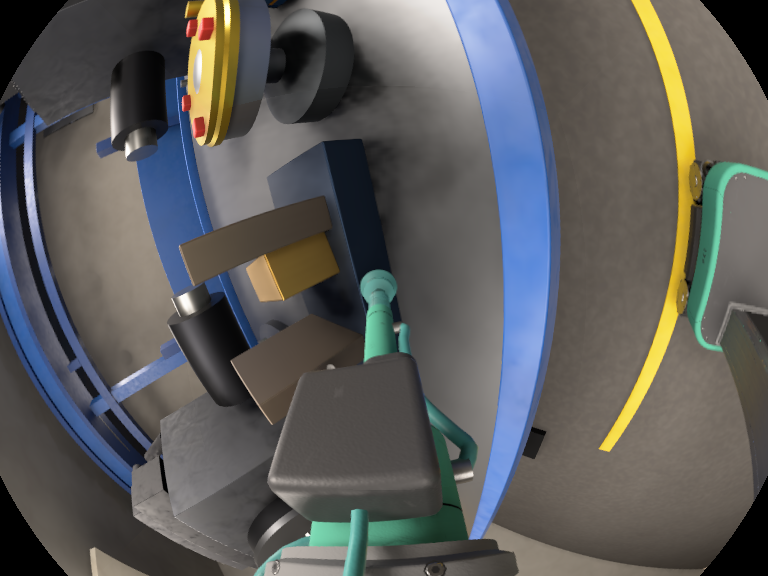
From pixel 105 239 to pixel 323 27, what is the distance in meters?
3.567

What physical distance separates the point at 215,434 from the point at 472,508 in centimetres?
68.4

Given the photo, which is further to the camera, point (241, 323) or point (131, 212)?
point (131, 212)

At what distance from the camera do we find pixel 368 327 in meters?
0.154

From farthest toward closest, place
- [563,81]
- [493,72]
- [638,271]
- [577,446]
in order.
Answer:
[577,446] > [638,271] > [563,81] > [493,72]

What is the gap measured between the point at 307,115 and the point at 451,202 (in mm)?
184

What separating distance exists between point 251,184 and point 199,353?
1.330 ft

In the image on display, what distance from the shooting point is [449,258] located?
226 millimetres

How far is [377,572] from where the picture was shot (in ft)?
0.077

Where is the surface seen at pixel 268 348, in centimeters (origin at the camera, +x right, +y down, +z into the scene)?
(-14.7, 7.7, 30.0)

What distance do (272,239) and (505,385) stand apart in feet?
0.729

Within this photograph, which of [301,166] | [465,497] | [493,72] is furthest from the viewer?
[465,497]

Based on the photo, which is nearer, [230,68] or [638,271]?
[230,68]

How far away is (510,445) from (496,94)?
277mm

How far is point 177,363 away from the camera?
195.9cm

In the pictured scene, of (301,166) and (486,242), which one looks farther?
(301,166)

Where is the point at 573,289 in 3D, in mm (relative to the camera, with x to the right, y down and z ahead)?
(771, 6, 852)

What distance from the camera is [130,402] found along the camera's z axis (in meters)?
1.975

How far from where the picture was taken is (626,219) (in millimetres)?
596

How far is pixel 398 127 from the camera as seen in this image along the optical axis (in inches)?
7.83

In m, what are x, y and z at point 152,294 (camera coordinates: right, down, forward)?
(-2.827, 0.079, 2.250)

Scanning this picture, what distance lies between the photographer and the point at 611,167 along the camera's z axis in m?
0.565

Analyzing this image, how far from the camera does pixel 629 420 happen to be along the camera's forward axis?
29.63 inches
